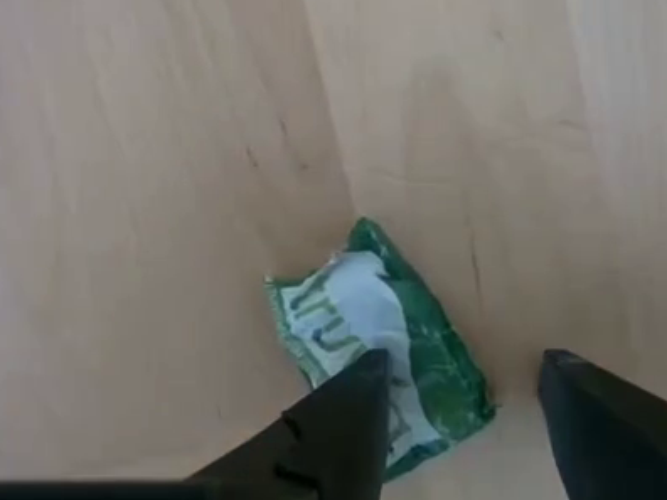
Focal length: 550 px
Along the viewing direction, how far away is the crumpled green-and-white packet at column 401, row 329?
roughly 4.0 in
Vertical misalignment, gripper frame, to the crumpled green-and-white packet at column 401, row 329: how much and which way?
up by 0.4 in
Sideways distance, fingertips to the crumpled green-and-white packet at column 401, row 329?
left by 0.5 in
